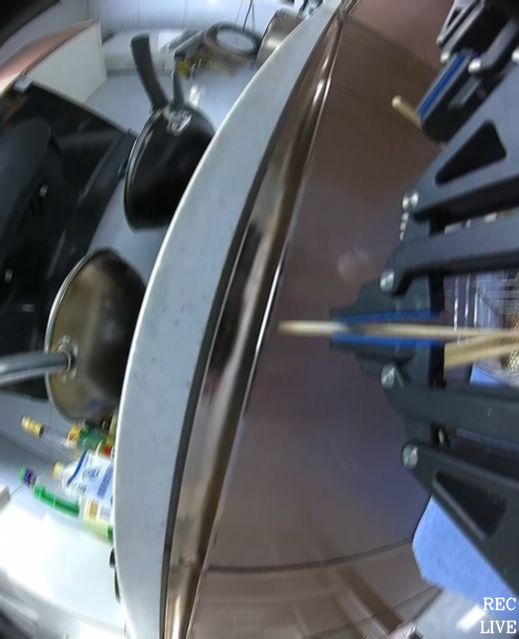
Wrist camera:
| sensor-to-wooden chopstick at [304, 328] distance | 13 centimetres |
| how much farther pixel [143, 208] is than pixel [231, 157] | 27 centimetres |
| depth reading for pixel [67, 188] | 53 centimetres |
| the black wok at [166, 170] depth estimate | 40 centimetres |
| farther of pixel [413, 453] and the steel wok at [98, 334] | the steel wok at [98, 334] |
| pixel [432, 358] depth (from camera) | 6 centimetres |
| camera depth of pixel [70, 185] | 53 centimetres |
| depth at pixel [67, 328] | 28 centimetres |
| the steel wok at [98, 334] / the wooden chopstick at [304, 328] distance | 33 centimetres |
